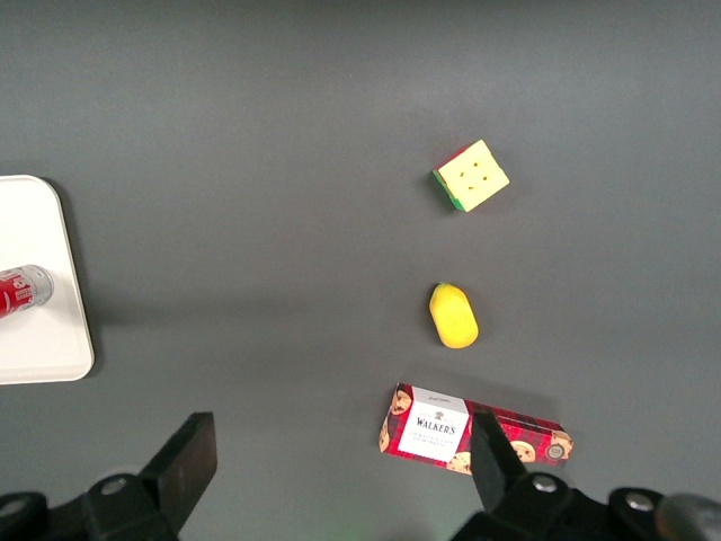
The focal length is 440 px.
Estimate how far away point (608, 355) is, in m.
0.569
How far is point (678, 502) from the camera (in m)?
0.098
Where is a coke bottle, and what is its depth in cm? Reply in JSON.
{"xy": [24, 292], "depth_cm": 50.7}
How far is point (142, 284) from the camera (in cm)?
55.0
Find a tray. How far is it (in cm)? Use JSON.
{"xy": [44, 338], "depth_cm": 56.5}
